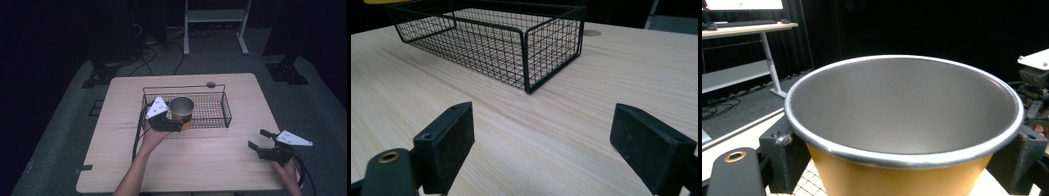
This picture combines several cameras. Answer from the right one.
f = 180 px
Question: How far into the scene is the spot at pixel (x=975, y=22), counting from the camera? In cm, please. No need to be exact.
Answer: The camera is 95cm from the spot at pixel (x=975, y=22).

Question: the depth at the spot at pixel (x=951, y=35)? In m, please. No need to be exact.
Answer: Around 1.04m.

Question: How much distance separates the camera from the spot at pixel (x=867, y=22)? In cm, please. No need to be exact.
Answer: Somewhere near 135cm.

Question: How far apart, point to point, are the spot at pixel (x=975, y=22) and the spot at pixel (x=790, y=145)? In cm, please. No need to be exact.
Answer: ~112cm

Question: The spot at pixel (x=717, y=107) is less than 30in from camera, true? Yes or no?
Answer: no

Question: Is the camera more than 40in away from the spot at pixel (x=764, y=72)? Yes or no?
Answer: yes

